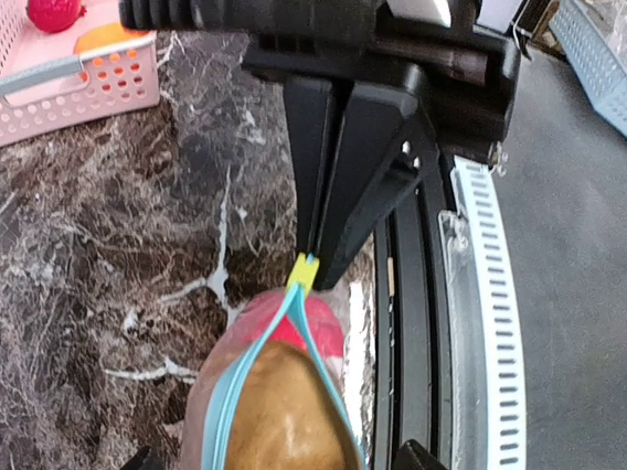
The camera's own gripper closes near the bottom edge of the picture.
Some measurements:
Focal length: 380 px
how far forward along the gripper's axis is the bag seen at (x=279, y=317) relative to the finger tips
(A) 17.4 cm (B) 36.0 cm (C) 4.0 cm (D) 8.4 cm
C
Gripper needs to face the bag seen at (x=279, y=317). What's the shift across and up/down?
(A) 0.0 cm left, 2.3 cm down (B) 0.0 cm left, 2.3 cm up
B
